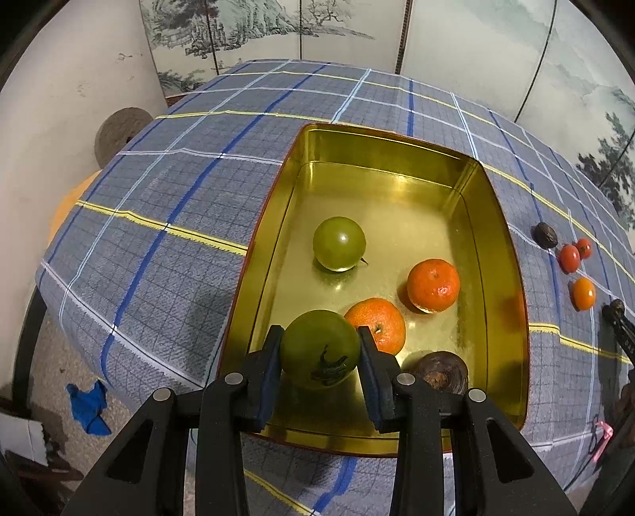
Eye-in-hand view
<question>Find which of the green tomato at x=320, y=348 and the mandarin at x=377, y=326 lies farther from the camera.</question>
<answer>the mandarin</answer>
<question>how wide would u say the green tomato at x=320, y=348 is</question>
<answer>roughly 3.4 cm</answer>
<question>quick check: the brown fruit at x=443, y=371 or the gold tin at x=504, y=254 closer to cam?</question>
<answer>the brown fruit</answer>
